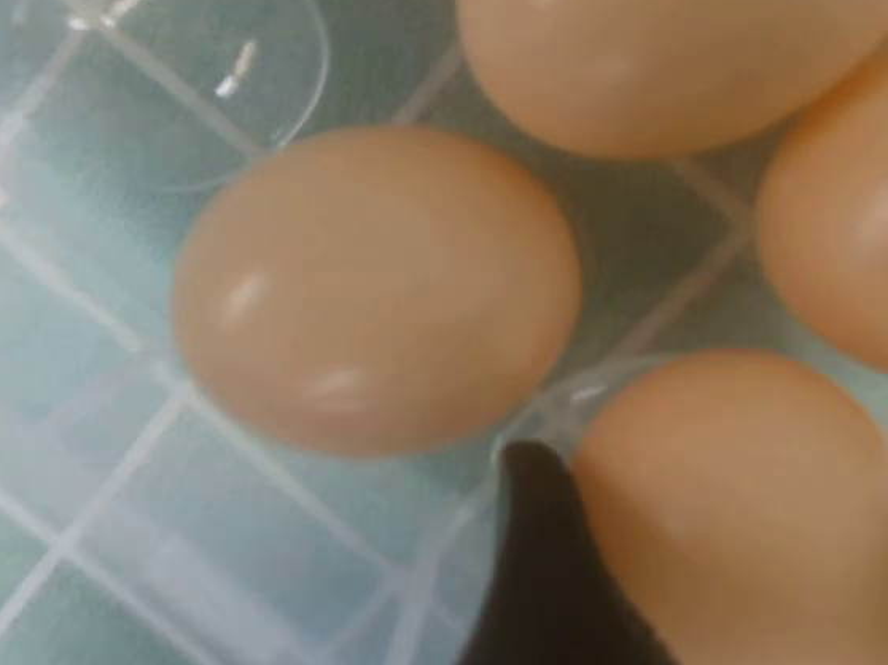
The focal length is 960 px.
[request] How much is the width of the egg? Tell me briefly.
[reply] Probably around 2.0 inches.
